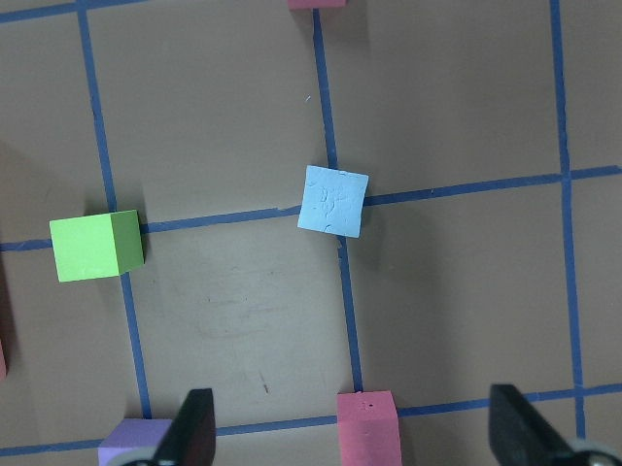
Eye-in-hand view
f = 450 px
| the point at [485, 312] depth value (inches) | 19 |
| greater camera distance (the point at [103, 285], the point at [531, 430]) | point at [103, 285] |
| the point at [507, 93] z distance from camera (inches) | 18 |
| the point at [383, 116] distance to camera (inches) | 19 |
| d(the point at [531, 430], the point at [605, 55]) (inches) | 19 |
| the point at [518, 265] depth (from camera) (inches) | 19 |
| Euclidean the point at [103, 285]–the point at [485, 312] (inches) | 16 |
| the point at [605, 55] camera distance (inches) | 18 |
